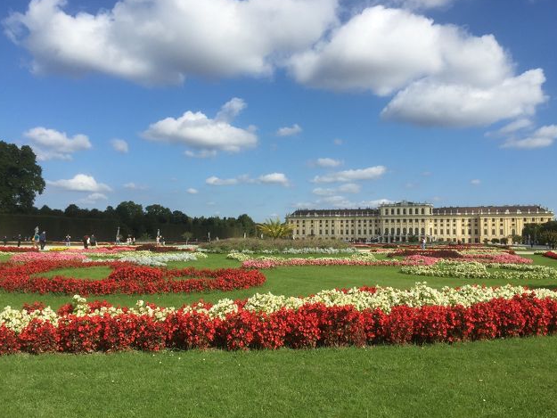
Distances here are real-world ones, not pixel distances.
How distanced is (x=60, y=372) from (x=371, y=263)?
1424cm

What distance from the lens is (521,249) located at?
38927 mm

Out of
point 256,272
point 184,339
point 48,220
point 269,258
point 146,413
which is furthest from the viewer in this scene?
point 48,220

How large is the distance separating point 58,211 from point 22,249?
116ft

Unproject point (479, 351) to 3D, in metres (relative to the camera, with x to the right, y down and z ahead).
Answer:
(2.25, 1.59, 5.45)

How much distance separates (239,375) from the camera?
15.0 ft

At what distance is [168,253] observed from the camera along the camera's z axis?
22306 millimetres

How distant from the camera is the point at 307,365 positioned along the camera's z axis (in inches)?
192

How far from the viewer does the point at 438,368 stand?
4.78 m

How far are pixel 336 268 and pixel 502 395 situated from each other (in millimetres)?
11994

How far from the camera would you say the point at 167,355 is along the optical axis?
17.6ft

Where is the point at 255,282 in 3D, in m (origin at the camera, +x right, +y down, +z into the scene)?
(-0.53, 1.69, 11.15)

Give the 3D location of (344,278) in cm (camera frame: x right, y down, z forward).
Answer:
(174, 184, 1292)

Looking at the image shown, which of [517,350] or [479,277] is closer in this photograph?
[517,350]

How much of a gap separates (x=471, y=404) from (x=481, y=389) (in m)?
0.36

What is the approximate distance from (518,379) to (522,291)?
3.55m

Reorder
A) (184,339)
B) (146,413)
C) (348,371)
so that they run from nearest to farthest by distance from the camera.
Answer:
(146,413), (348,371), (184,339)

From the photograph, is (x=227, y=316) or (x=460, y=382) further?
(x=227, y=316)

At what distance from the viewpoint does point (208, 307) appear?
6.47m

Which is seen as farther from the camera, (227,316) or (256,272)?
(256,272)

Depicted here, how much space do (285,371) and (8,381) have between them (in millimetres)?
2517

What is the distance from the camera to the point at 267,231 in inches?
1409

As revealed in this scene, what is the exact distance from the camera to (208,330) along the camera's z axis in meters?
5.55
